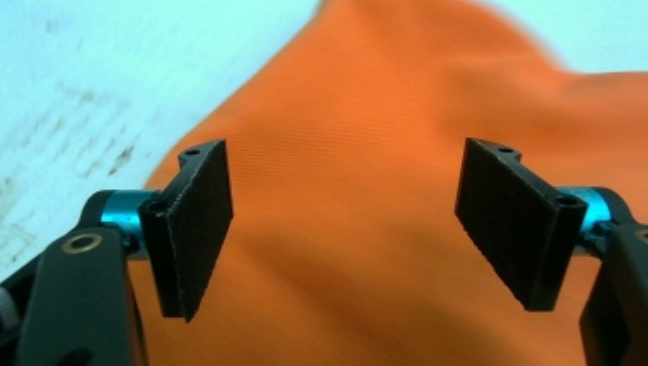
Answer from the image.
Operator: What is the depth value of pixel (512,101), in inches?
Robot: 6.2 in
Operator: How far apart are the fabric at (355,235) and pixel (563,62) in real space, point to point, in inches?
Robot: 5.2 in
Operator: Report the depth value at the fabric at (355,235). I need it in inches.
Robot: 5.4 in
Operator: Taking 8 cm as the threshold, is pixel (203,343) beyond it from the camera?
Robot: yes
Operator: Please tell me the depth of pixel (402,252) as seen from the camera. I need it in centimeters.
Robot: 13.4 cm
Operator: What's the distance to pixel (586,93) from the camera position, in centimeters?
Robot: 15.6 cm
